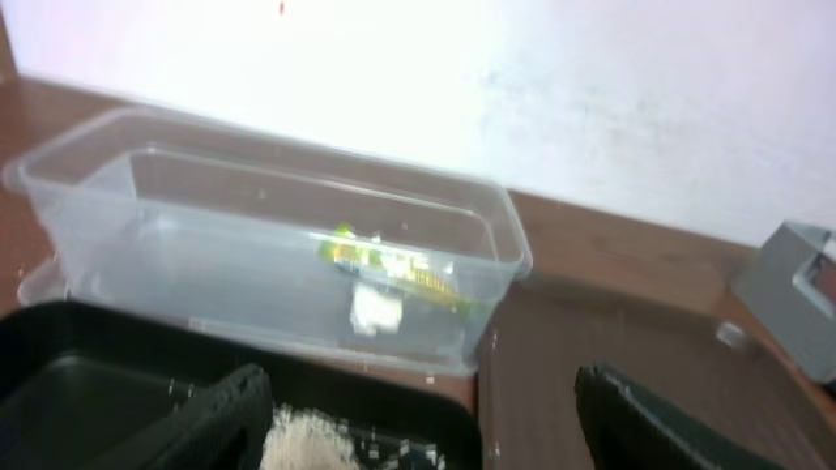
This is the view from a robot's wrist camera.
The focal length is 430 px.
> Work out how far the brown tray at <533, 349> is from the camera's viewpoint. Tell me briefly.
Depth: 35.8 cm.
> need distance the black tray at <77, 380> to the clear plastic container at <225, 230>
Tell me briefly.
~12.3 cm
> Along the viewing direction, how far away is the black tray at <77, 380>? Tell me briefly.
Roughly 24.7 cm.
